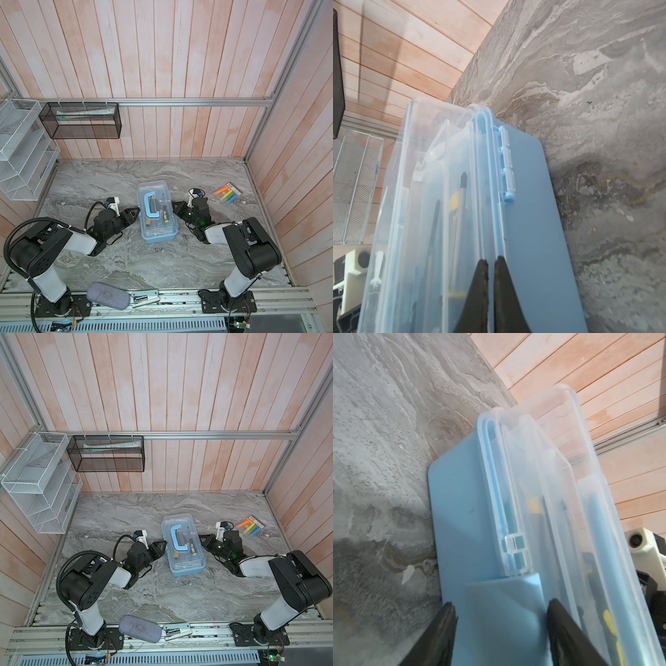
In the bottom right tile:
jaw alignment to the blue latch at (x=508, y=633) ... Right by 0.4 cm, then down by 0.7 cm
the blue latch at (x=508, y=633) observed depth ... 9.3 cm
